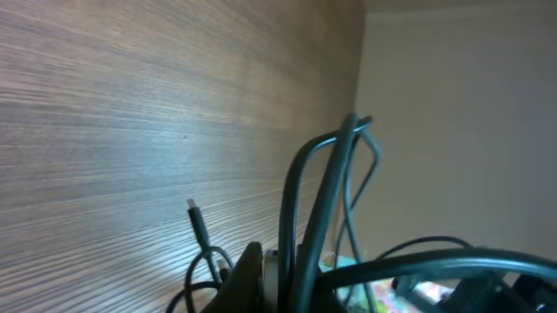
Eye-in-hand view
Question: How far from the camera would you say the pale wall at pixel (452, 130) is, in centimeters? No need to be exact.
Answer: 76

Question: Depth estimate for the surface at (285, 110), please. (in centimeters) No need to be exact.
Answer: 53

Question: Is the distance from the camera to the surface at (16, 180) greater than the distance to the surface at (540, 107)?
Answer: no

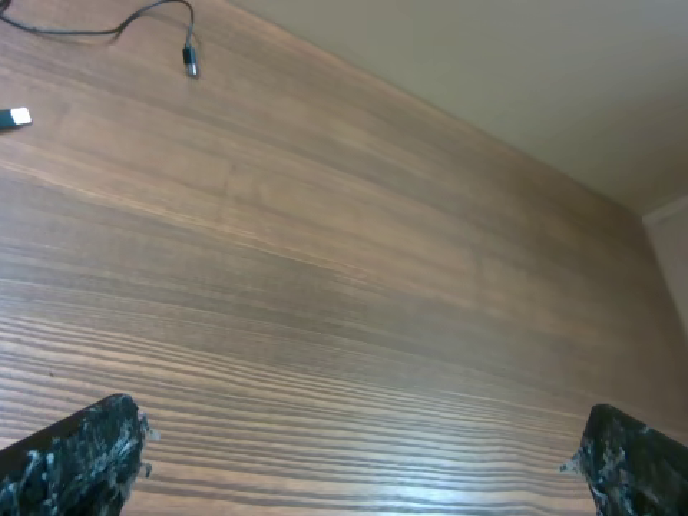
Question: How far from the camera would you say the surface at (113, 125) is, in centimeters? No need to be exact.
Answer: 48

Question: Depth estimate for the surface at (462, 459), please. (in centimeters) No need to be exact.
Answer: 51

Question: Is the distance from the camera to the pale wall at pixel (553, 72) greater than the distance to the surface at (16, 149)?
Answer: yes

